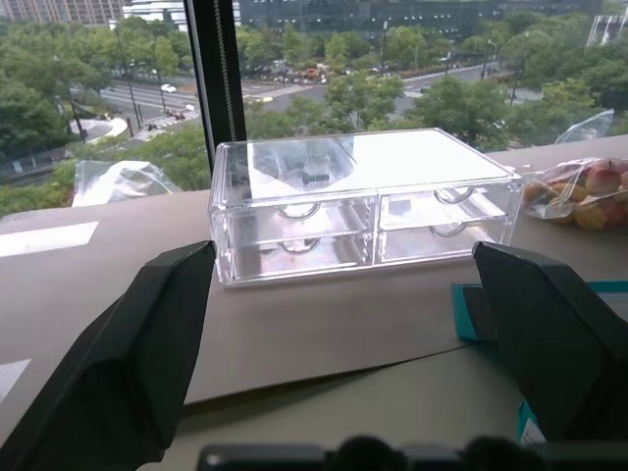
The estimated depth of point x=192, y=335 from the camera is 8 centimetres.
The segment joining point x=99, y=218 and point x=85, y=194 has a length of 57 centimetres.
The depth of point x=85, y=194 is 93 centimetres.
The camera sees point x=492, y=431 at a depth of 22 centimetres.
